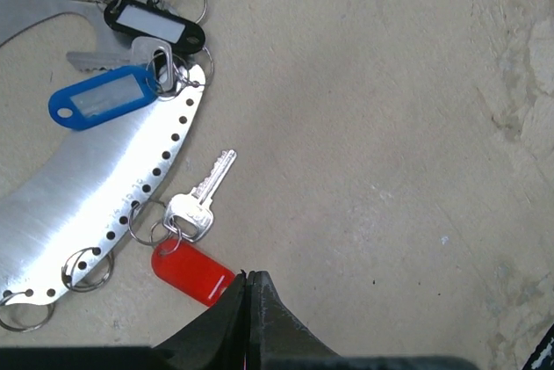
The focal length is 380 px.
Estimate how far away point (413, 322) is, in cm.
22.3
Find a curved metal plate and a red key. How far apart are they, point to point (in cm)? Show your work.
Curved metal plate: at (3, 250), depth ≈ 18.2 cm
Red key: at (186, 268), depth ≈ 19.4 cm
Difference across the image ≈ 8.8 cm
Depth difference = 19.4 - 18.2 = 1.2 cm
Straight-line distance = sqrt(difference across the image^2 + depth difference^2) = sqrt(8.8^2 + 1.2^2) = 8.9 cm
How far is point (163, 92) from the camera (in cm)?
18.7
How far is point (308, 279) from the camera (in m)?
0.211
